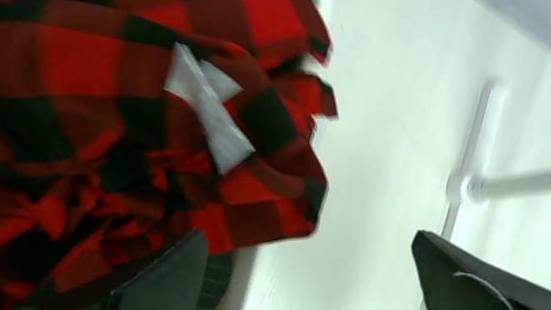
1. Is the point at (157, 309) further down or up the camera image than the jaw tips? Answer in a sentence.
The point at (157, 309) is further down in the camera image.
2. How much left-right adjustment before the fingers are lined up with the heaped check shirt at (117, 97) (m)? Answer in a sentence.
The TCP must translate sideways to align with the heaped check shirt at (117, 97), by 0.112 m to the left.
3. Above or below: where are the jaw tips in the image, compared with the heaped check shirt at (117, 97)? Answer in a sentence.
In the image, the jaw tips are below the heaped check shirt at (117, 97).
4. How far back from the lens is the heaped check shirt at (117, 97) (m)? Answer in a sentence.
The distance from the camera to the heaped check shirt at (117, 97) is 0.217 m.
